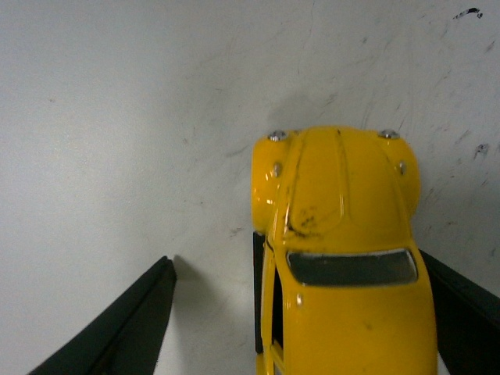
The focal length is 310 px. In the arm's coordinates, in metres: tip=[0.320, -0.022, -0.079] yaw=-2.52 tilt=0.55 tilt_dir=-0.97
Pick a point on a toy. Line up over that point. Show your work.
Toy: at (335, 234)
Going straight down, the gripper lands at: (274, 261)
Offset right in the picture ≈ 0.011 m
Offset up in the picture ≈ 0.012 m
Picture right, in the arm's axes = (cos(yaw), sin(yaw)) = (cos(-2.52), sin(-2.52)) = (-0.813, -0.582)
Picture up, in the arm's axes = (-sin(yaw), cos(yaw)) = (0.582, -0.813)
Move = offset right × picture right + offset up × picture up = 0.011 × (-0.813, -0.582) + 0.012 × (0.582, -0.813) = (-0.002, -0.016) m
Target = tip + move = (0.320, -0.022) + (-0.002, -0.016) = (0.318, -0.038) m
Length of the move = √((-0.002)² + (-0.016)²) = 0.016 m
Lined up to begin with (within 0.02 m)? 0.016 < 0.02, so yes
